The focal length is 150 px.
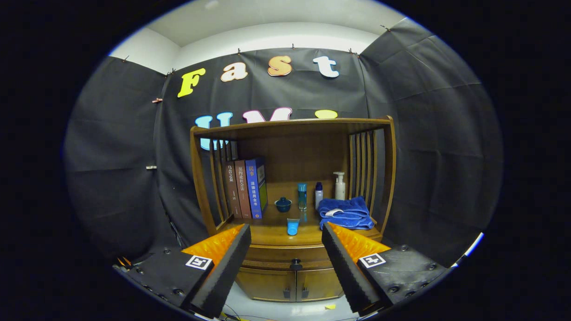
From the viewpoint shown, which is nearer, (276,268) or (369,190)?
(276,268)

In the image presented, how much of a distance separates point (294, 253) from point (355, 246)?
1.171 feet

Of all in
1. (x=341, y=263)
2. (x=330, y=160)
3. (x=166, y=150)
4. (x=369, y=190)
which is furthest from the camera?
(x=166, y=150)

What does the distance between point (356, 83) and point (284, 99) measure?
2.294 ft

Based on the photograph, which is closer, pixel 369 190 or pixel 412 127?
pixel 369 190

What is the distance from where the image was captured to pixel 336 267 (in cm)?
7.6

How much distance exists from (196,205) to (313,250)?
1.132 metres

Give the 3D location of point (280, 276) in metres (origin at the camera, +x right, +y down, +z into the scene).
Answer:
(-0.017, 0.421, 0.341)

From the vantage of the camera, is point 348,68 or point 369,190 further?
point 348,68

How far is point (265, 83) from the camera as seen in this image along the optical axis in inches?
43.24

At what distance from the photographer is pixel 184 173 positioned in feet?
3.492

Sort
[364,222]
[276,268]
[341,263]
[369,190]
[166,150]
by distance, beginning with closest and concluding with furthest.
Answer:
[341,263] → [276,268] → [364,222] → [369,190] → [166,150]

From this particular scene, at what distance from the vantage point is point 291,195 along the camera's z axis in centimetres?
72.3

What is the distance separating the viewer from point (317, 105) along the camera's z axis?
43.10 inches

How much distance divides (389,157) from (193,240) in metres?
1.638

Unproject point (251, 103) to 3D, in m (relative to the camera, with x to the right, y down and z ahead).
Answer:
(-0.267, -0.508, 1.093)

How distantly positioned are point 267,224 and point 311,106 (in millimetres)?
985

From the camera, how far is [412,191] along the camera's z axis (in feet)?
2.329

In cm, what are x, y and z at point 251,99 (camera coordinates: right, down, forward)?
(-27.1, -55.7, 109.3)

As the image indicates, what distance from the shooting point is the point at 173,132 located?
1029 mm

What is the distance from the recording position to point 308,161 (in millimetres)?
719

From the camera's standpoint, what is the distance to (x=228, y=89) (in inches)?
42.76

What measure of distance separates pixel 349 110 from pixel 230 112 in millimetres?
948
